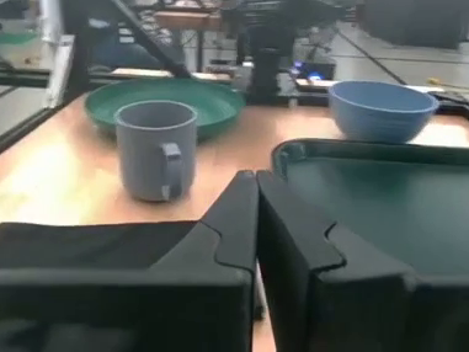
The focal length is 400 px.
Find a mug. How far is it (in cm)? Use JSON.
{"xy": [147, 180], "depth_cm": 40.6}
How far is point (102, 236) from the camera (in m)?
0.36
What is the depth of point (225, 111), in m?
0.67
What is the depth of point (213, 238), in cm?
6.7
